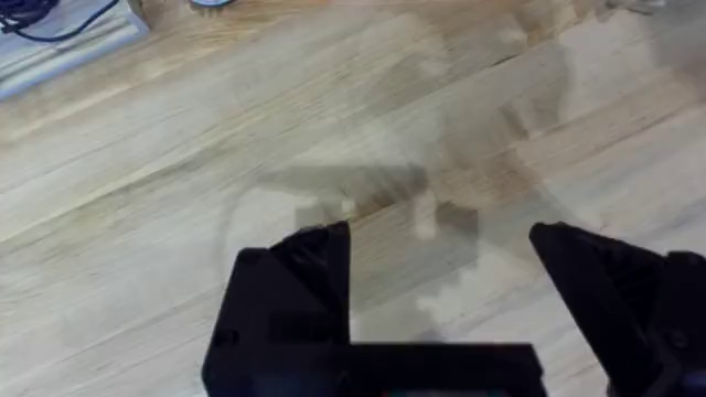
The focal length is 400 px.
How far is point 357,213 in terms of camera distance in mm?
429

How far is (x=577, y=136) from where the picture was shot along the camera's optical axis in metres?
0.439

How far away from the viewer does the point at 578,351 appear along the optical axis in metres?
0.432

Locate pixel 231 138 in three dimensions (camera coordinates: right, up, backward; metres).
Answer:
(-0.126, 0.068, -0.428)

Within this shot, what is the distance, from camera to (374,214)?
43.0cm

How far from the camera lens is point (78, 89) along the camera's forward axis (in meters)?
0.424

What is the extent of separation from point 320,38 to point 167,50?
0.164 metres

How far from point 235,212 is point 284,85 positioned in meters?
0.145

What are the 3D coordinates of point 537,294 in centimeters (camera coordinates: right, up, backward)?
(20.2, -9.9, -43.3)

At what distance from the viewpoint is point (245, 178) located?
16.81 inches

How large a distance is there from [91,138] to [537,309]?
509mm

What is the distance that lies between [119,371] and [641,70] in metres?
0.647

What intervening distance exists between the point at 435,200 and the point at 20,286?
443 millimetres

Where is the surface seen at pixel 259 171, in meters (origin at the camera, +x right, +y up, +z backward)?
(-0.096, 0.033, -0.428)

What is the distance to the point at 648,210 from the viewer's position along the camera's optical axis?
0.438 meters

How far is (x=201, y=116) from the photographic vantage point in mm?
427

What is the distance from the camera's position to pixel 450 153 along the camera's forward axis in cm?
43.4

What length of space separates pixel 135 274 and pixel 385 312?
0.873 ft
